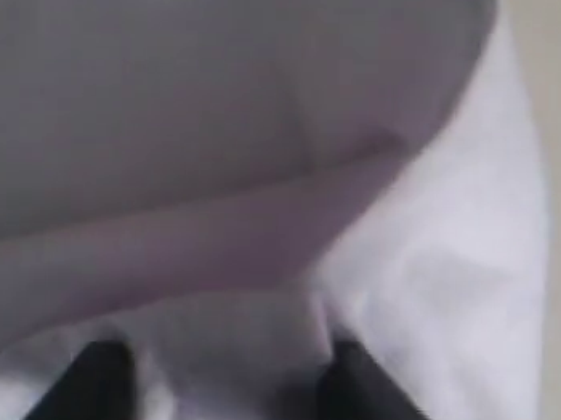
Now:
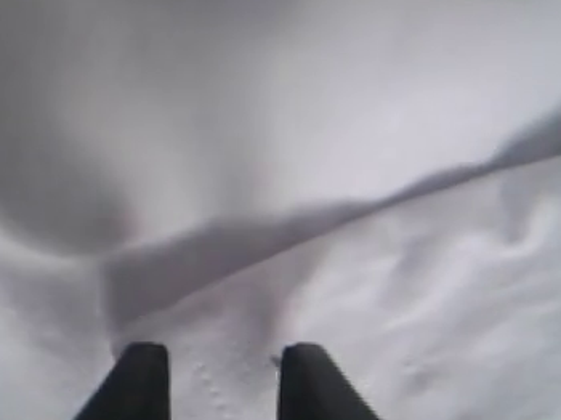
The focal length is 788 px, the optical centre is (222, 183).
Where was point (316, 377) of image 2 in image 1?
on the gripper
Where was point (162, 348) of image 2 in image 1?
on the gripper
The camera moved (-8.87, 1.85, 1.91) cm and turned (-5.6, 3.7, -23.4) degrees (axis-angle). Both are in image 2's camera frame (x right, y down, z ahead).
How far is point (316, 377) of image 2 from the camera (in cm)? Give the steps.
In image 1: it moves with the camera, so can't triangulate
Depth ~ 10.4 cm
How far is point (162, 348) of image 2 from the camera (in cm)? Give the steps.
In image 1: it moves with the camera, so can't triangulate
Depth ~ 11.2 cm
